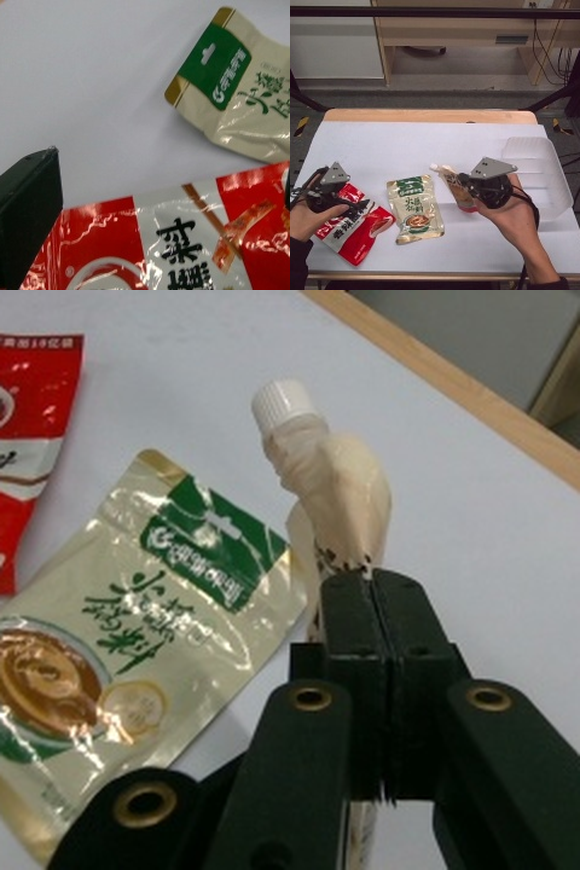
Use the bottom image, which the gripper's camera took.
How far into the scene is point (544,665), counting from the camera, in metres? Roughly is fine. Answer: Around 0.29 metres
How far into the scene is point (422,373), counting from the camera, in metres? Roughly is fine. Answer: Around 0.51 metres
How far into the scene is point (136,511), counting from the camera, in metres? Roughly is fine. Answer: Around 0.30 metres
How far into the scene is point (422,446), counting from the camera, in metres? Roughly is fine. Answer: Around 0.40 metres
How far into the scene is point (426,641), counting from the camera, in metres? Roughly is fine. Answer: Around 0.08 metres
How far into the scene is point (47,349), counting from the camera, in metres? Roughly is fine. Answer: Around 0.38 metres
